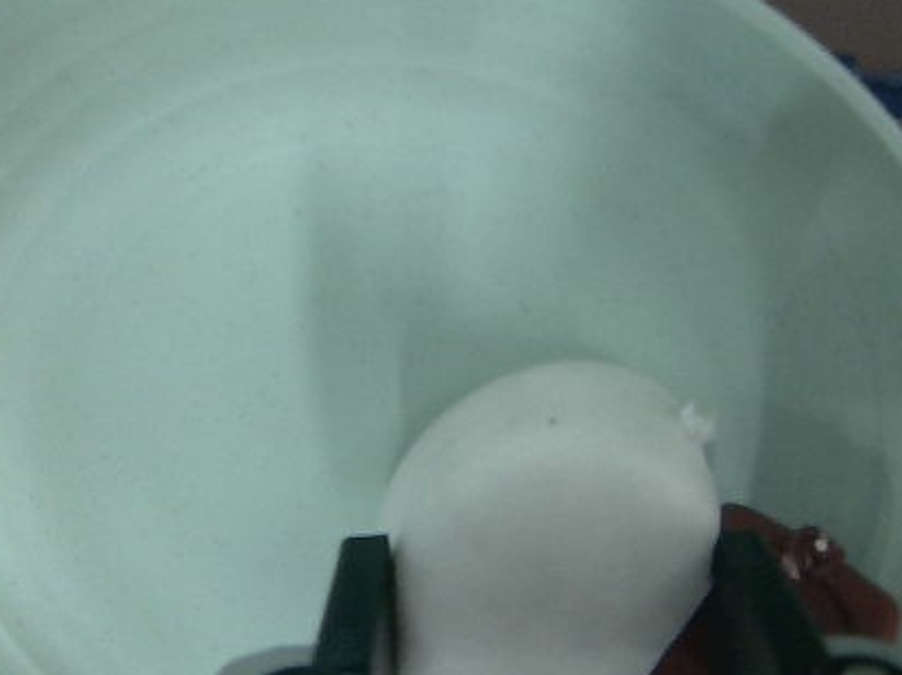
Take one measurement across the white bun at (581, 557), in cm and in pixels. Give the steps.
Actual span ≈ 4.6 cm
Edges: (396, 557), (710, 557)
Apparent span = 710 − 396 = 314 px
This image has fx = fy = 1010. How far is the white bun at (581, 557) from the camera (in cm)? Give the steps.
Depth = focal length × actual span ÷ apparent span = 1010 × 4.6 ÷ 314 = 14.8 cm
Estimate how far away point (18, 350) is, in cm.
17.1
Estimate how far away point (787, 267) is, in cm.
16.1
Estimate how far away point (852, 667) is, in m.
0.113
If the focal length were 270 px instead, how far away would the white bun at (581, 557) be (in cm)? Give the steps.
Depth = focal length × actual span ÷ apparent span = 270 × 4.6 ÷ 314 = 4.0 cm
